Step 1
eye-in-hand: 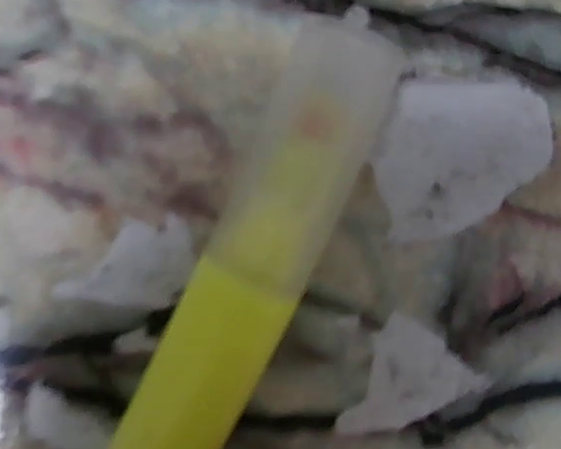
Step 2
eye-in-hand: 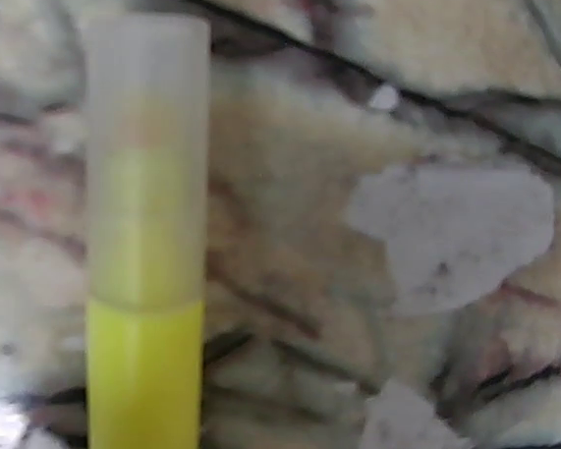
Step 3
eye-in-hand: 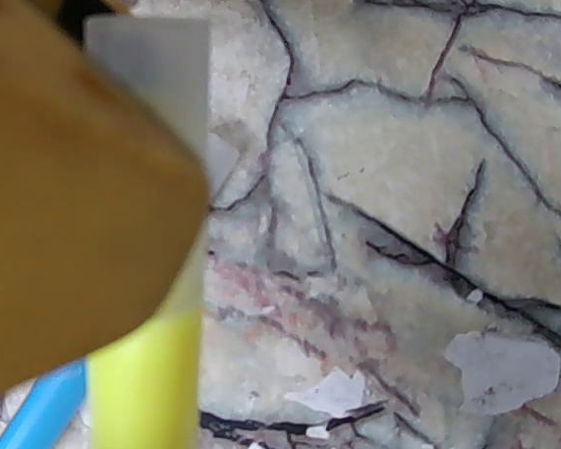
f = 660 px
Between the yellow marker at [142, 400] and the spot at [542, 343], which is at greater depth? spot at [542, 343]
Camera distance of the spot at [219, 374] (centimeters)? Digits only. 18.9
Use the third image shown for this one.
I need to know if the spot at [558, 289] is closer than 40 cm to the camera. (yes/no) yes
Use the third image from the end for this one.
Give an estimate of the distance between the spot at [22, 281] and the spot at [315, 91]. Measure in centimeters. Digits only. 5.2
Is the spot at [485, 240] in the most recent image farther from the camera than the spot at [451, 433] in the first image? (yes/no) yes
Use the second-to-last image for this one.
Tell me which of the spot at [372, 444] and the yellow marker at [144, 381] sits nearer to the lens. yellow marker at [144, 381]
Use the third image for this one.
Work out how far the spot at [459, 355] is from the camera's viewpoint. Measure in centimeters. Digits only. 18.2
